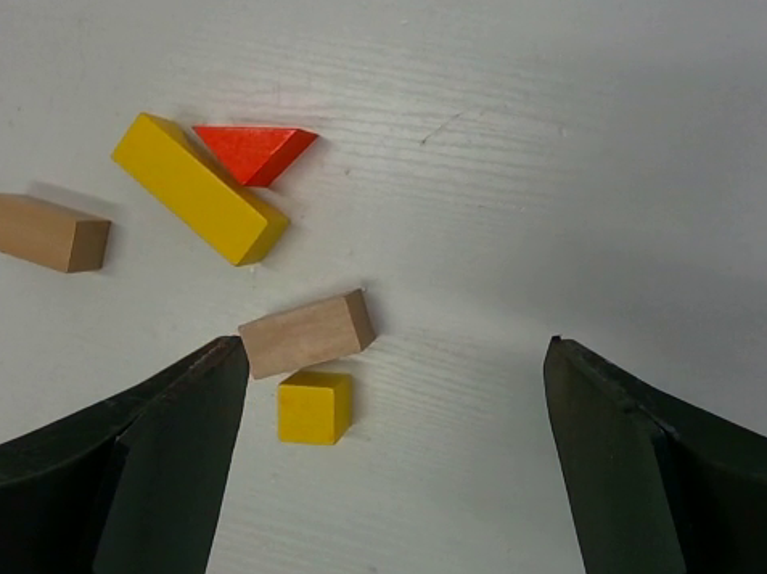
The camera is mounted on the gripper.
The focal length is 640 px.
Which thirds line could the shorter tan block @ (49, 233) reach without crossing the centre of the frame: right or left? -> left
If this photo were flipped top-to-bottom, which side of the plain tan cuboid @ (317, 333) would the shorter tan block @ (49, 233) be on: right or left? -> left
